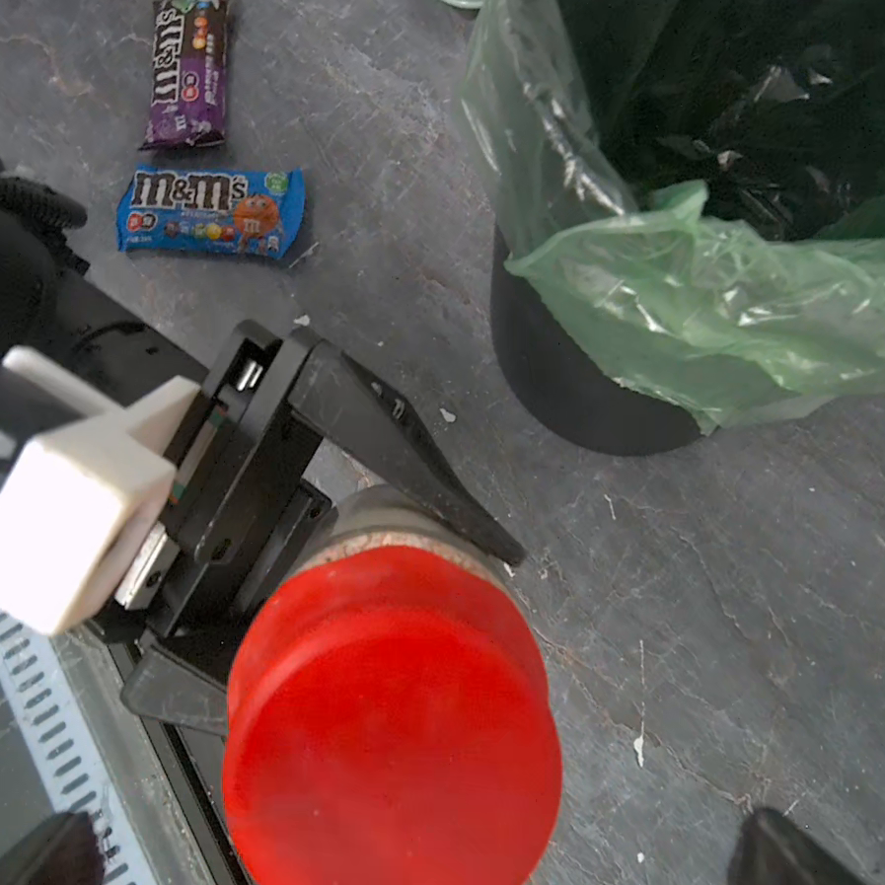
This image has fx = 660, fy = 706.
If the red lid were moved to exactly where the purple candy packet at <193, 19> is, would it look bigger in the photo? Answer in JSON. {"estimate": "no"}
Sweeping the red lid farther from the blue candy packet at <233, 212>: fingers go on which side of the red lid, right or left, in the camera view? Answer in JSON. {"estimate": "left"}
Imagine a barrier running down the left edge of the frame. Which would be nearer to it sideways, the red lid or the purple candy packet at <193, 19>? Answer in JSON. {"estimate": "the purple candy packet"}
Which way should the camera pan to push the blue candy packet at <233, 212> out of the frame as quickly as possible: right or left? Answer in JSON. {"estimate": "right"}
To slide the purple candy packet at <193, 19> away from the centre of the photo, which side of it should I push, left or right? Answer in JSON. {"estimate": "right"}
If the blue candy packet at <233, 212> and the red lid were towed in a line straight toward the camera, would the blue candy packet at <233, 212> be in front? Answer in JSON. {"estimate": "no"}
